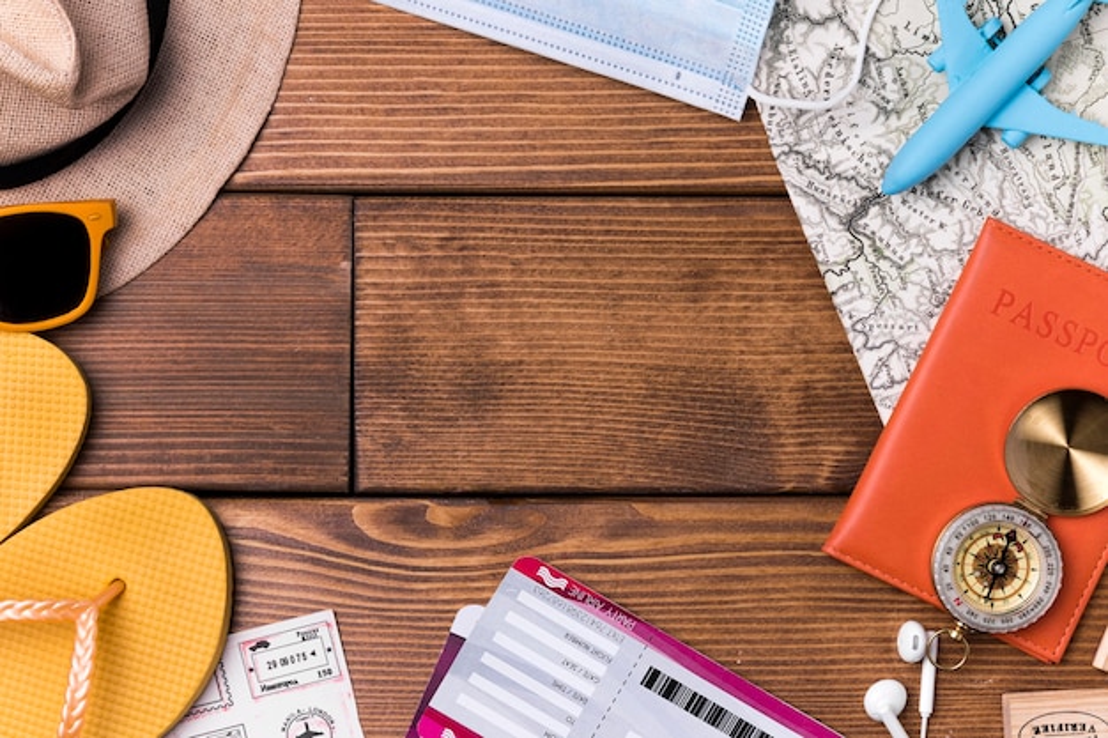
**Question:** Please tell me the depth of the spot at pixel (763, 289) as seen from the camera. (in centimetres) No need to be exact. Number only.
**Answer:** 66

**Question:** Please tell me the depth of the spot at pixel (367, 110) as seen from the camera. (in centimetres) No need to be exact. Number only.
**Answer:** 66

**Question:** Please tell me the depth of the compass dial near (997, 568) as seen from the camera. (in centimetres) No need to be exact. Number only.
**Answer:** 64

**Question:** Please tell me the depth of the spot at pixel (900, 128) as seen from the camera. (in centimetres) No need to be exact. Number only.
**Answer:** 66

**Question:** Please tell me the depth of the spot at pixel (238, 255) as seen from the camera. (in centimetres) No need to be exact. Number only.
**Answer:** 66

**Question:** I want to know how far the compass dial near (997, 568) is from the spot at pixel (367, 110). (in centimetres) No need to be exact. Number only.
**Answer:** 29

